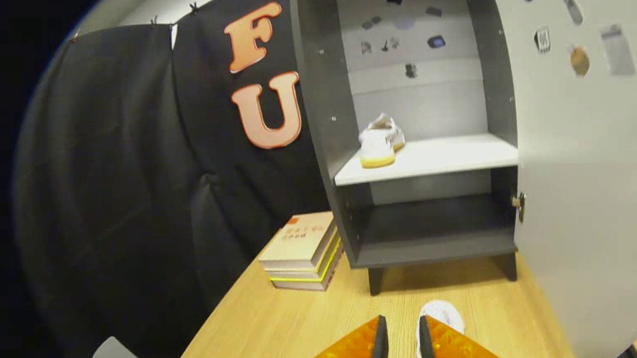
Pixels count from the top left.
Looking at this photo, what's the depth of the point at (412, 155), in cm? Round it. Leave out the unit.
50

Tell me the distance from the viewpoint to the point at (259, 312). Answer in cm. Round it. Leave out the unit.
58

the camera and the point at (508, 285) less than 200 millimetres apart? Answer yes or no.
no

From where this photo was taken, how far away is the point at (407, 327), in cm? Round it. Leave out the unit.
42

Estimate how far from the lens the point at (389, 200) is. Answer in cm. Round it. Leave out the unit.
74

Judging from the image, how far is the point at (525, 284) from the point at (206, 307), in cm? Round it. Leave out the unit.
120

